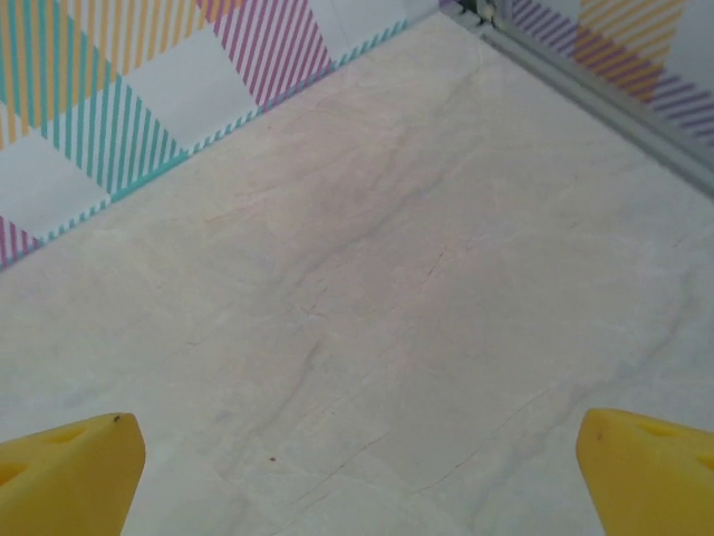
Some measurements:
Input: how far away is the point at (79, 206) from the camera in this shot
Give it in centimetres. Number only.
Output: 43.5
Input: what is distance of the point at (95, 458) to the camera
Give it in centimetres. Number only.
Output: 7.8
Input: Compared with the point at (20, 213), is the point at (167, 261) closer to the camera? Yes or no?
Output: yes
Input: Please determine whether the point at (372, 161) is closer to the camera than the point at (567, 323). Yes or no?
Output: no
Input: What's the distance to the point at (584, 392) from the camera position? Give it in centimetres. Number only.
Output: 21.7
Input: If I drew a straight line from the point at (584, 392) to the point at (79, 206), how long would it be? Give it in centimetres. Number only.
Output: 46.3
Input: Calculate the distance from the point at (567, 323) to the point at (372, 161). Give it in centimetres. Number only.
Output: 18.6
